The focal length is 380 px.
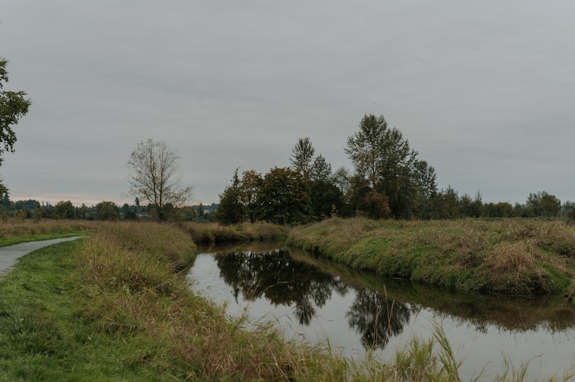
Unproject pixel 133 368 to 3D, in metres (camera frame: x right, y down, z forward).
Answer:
(-2.21, 2.53, 5.41)

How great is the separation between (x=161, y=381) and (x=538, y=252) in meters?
13.8

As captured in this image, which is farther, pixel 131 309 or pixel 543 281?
pixel 543 281

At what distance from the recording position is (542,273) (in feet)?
41.7

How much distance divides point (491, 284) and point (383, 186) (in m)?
29.2

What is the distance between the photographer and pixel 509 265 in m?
13.2

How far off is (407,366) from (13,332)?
5.49 meters

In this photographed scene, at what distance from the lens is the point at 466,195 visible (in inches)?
2640

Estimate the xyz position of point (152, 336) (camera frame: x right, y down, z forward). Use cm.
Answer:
(-231, 247, 645)

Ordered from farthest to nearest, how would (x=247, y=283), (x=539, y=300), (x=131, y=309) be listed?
(x=247, y=283) > (x=539, y=300) > (x=131, y=309)

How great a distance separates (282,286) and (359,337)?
7758mm

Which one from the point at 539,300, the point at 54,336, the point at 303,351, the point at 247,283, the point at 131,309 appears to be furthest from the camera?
the point at 247,283

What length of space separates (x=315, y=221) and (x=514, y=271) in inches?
1388

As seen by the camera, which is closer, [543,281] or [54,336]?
[54,336]

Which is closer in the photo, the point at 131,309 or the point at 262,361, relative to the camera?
the point at 262,361

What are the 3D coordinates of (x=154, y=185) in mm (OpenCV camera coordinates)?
(-12699, -521, 36094)

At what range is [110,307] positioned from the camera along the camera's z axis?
24.8ft

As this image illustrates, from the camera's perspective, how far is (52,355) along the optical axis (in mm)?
4926

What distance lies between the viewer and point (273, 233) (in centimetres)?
4625

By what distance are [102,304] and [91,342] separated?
5.62ft

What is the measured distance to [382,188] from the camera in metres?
41.8

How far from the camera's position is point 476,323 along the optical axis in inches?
393

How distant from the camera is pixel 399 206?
4338 centimetres
